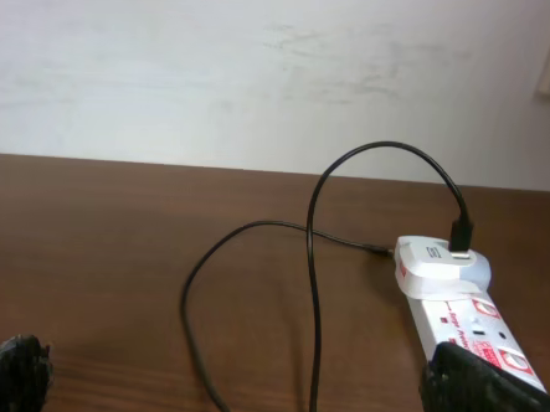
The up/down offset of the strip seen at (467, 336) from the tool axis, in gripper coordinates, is 14.0 cm down.
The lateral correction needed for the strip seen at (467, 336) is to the right.
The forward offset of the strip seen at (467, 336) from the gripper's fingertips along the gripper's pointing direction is 16.4 cm.
